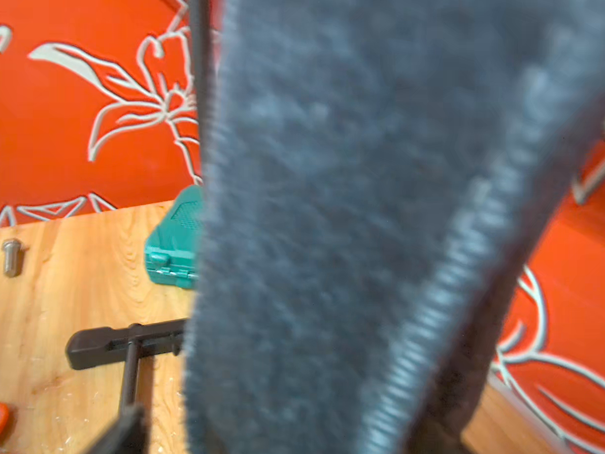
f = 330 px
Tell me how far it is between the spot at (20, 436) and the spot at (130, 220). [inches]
About 13.5 inches, straight-line.
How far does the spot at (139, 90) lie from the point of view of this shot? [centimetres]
Roughly 56.1 centimetres from the viewpoint.
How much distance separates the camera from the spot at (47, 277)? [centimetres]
About 42.2 centimetres from the camera.
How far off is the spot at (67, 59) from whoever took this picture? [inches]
19.5 inches or so.
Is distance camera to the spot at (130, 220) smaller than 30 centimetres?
no
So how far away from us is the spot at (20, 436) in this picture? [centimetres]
Somewhere near 26.7 centimetres.
